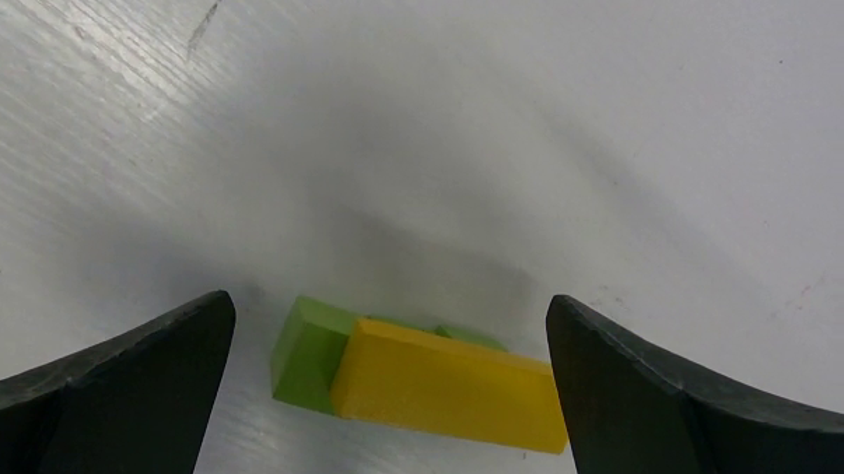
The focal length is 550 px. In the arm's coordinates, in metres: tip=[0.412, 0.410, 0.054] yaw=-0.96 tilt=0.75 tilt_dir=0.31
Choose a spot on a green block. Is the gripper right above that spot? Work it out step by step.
Green block: at (307, 353)
Going straight down, the gripper lands at: (364, 278)
Gap right in the image ≈ -0.021 m
Gap up in the image ≈ -0.014 m
Image right, in the arm's axes = (cos(yaw), sin(yaw)) = (cos(-0.96), sin(-0.96)) = (0.574, -0.819)
Image up, in the arm's axes = (-sin(yaw), cos(yaw)) = (0.819, 0.574)
Move = gap right · image right + gap up · image up = -0.021 · (0.574, -0.819) + (-0.014) · (0.819, 0.574) = (-0.024, 0.009) m
Goal = tip + move = (0.412, 0.410) + (-0.024, 0.009) = (0.388, 0.419) m
Length of the move = √((-0.024)² + 0.009²) = 0.026 m
Lined up (within 0.02 m)? 0.026 ≥ 0.02, so no
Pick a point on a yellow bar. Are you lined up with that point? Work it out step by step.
Yellow bar: at (401, 376)
Going straight down, the gripper lands at: (364, 278)
Gap right in the image ≈ 0.003 m
Gap up in the image ≈ -0.019 m
Image right, in the arm's axes = (cos(yaw), sin(yaw)) = (cos(-0.96), sin(-0.96)) = (0.574, -0.819)
Image up, in the arm's axes = (-sin(yaw), cos(yaw)) = (0.819, 0.574)
Move = gap right · image right + gap up · image up = 0.003 · (0.574, -0.819) + (-0.019) · (0.819, 0.574) = (-0.014, -0.013) m
Goal = tip + move = (0.412, 0.410) + (-0.014, -0.013) = (0.398, 0.397) m
Length of the move = √((-0.014)² + (-0.013)²) = 0.019 m
Lined up (within 0.02 m)? 0.019 < 0.02, so yes
